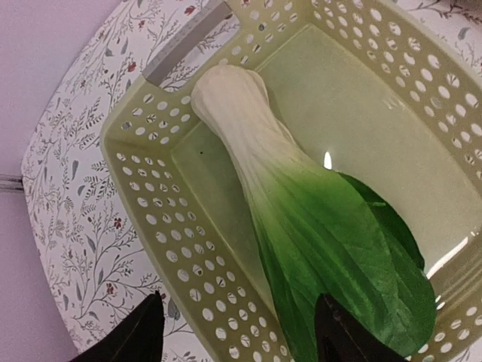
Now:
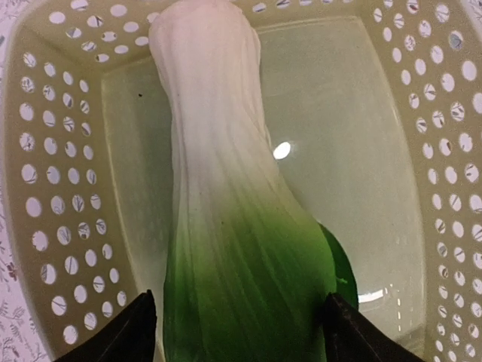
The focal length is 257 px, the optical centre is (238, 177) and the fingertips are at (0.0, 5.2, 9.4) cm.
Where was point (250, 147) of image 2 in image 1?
[272, 144]
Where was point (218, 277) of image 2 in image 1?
[280, 226]
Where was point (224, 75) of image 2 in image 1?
[242, 110]
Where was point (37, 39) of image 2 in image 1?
[119, 143]
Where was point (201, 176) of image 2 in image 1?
[250, 171]
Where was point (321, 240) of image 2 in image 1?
[341, 180]
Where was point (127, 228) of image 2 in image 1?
[229, 243]
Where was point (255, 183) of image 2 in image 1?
[283, 162]
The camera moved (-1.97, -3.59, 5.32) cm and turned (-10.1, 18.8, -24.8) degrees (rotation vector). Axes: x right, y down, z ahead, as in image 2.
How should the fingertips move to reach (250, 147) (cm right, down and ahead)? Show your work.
Match in image 1: (272, 144)
Lens distortion: small
Corrected for the turn = (272, 144) rotated by (10.1, -18.8, 24.8) degrees = (210, 97)
Parallax in y = 97 - 147 = -50 px
Pixels from centre = 97 - 177 = -80 px
Depth = (focal length * move down - pixels from centre * move ahead) / parallax = (257 * (-3.59) - (-80) * 5.32) / (-50) = (-922.63 - (-425.6)) / (-50) = -497.03 / (-50) = 9.9 cm
Right of the camera = (x - centre x) * depth / focal length = (250 - 238) * 9.9 / 257 = 0.5 cm
Down from the camera = (y - centre y) * depth / focal length = (147 - 177) * 9.9 / 257 = -1.2 cm
Offset = (right, down, depth) - fingertips = (0.5, -1.2, 9.9) - (0.0, 5.2, 9.4) = (0.5, -6.4, 0.5) cm
Between the fingers? no
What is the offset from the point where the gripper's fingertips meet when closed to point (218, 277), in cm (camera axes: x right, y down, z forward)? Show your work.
Match in image 1: (280, 226)
Lens distortion: small
Corrected for the turn = (280, 226) rotated by (10.1, -18.8, 24.8) degrees = (183, 176)
Parallax in y = 176 - 277 = -101 px
Pixels from centre = 176 - 177 = -1 px
Depth = (focal length * move down - pixels from centre * move ahead) / parallax = (257 * (-3.59) - (-1) * 5.32) / (-101) = (-922.63 - (-5.32)) / (-101) = -917.31 / (-101) = 9.1 cm
Right of the camera: about -0.8 cm
Down from the camera: about 3.7 cm
Offset = (right, down, depth) - fingertips = (-0.8, 3.7, 9.1) - (0.0, 5.2, 9.4) = (-0.8, -1.5, -0.3) cm
Between the fingers? maybe
